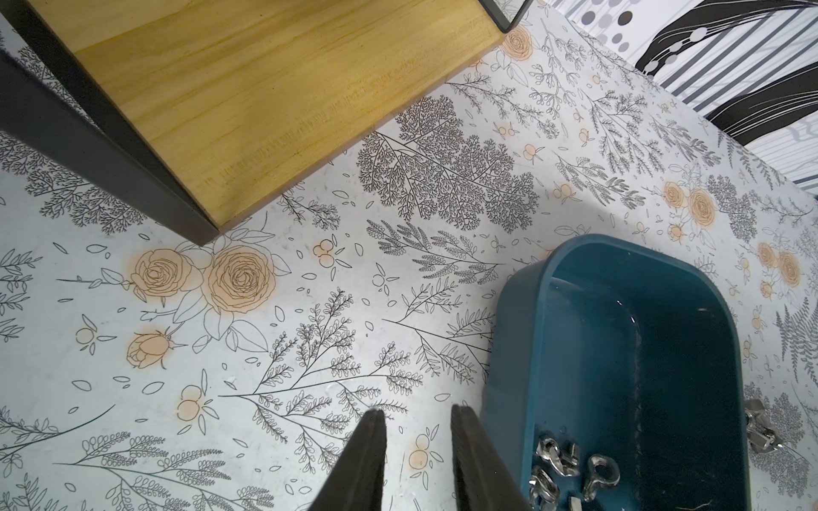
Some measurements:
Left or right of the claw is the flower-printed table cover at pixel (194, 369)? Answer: Left.
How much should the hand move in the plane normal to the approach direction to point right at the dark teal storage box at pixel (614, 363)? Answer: Right: 17 centimeters; down: 9 centimeters.
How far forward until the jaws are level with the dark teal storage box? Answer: Roughly 11 centimeters.
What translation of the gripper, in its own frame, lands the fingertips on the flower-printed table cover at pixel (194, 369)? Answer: Left: 12 centimeters; down: 4 centimeters; forward: 5 centimeters.
